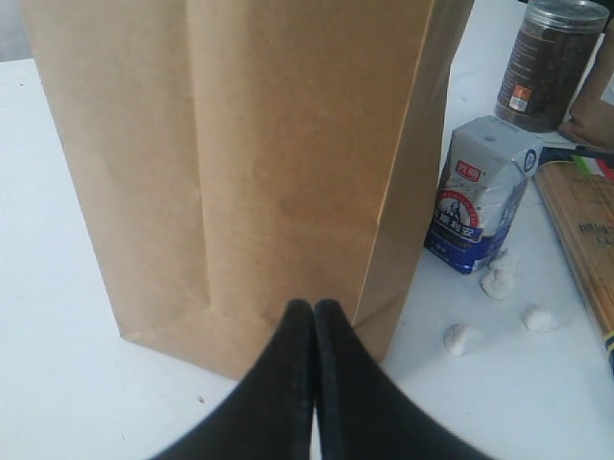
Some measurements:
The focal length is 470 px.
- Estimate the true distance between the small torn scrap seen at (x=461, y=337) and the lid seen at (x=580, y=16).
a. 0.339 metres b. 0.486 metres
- a. 0.339 metres
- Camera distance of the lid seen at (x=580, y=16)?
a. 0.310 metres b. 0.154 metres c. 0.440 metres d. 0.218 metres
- c. 0.440 metres
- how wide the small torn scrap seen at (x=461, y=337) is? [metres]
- 0.022 metres
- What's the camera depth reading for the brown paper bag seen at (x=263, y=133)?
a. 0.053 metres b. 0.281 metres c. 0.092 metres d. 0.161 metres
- d. 0.161 metres
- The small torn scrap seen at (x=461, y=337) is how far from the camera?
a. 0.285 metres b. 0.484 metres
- a. 0.285 metres
